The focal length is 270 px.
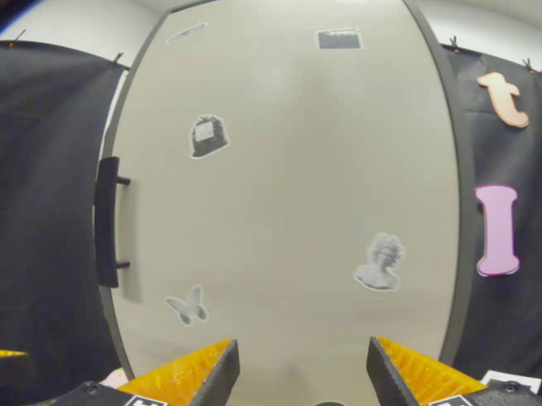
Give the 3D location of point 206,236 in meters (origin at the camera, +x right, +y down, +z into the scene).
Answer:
(-0.057, 0.031, 0.236)

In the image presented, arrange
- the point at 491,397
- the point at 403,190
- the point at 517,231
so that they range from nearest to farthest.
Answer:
the point at 491,397
the point at 403,190
the point at 517,231

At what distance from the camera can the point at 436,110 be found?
7.62 inches

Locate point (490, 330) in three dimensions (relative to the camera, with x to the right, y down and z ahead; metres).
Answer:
(0.737, 0.432, 0.589)

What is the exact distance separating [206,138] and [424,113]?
19.3 cm

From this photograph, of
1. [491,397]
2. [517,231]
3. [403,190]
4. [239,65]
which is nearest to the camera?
[491,397]

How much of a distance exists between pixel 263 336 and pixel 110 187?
8.65 inches

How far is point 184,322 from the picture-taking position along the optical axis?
0.24 metres

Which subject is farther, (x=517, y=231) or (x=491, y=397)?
(x=517, y=231)

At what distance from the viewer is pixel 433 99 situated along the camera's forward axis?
19.5cm

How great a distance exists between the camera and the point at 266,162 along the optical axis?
0.23 meters

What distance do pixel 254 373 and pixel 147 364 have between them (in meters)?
0.14

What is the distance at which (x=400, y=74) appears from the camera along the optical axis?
203 millimetres

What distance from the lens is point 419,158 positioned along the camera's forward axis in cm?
19.6

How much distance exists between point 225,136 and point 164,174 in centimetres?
7.2

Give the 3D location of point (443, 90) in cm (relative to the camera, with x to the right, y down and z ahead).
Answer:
(14.8, -12.7, 19.2)

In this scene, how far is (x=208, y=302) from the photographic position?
23.2 centimetres

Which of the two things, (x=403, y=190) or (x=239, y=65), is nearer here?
(x=403, y=190)

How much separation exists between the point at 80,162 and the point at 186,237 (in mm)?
734

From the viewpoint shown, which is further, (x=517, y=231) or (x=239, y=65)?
(x=517, y=231)

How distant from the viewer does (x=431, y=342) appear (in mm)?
179

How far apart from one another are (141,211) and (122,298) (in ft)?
0.38

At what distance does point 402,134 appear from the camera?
20.1 centimetres
